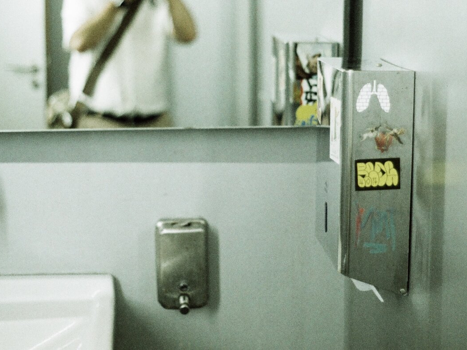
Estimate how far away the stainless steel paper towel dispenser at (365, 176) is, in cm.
98.3
